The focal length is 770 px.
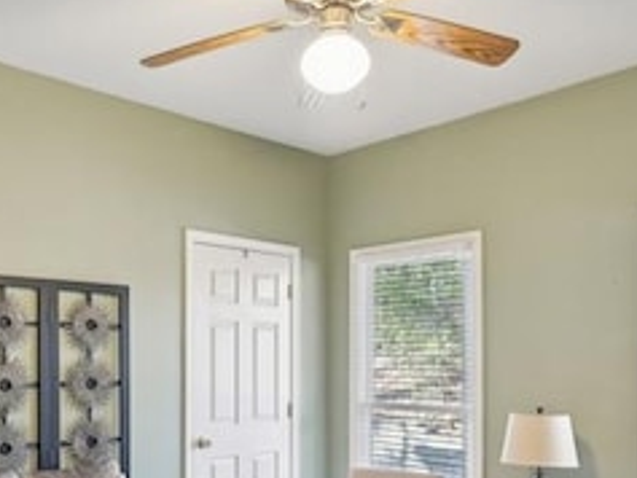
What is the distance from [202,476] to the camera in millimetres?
4286

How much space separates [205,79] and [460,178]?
160cm

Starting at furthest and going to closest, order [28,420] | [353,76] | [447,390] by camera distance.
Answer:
[447,390] > [28,420] > [353,76]

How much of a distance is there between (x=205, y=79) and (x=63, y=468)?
208 cm

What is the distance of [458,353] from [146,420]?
1850 mm

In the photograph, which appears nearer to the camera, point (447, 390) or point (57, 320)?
point (57, 320)

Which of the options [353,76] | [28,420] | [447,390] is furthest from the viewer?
[447,390]

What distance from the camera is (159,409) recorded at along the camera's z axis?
4.14m

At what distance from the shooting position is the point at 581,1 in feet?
10.8

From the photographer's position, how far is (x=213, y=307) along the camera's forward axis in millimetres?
4532

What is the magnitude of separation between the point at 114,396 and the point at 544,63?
267 centimetres

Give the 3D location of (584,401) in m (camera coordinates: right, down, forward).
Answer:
(1.33, 0.85, 3.97)

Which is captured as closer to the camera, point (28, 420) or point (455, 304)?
point (28, 420)

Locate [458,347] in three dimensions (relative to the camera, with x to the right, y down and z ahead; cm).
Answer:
(80, 66, 457)

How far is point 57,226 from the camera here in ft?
12.7

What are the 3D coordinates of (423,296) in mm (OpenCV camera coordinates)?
(619, 380, 4782)

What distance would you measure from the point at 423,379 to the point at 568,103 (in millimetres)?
1716

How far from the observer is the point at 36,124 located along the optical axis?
384cm

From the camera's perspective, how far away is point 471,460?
4355mm

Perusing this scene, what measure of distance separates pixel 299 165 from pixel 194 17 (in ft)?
6.72

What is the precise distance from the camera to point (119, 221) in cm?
415

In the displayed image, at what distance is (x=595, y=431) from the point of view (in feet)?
12.8

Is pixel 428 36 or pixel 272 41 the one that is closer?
pixel 428 36
